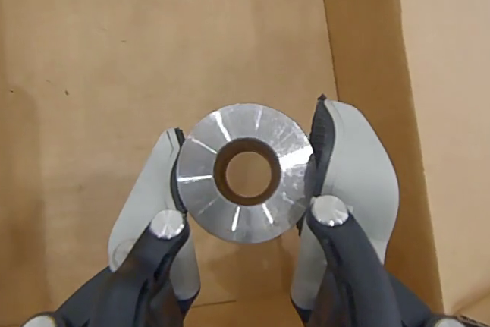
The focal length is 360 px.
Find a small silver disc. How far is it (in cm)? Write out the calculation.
Pixel: (234, 130)
Opposite edges: (235, 242), (250, 104)
Size in the image = √((250 − 235)² + (242 − 104)²) = 139 px
Real size ≈ 4.1 cm
Depth = focal length × real size ÷ size in the image = 360 × 4.1 ÷ 139 = 10.6 cm
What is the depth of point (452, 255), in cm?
14.9
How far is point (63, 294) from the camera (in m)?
0.186
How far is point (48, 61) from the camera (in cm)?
19.8
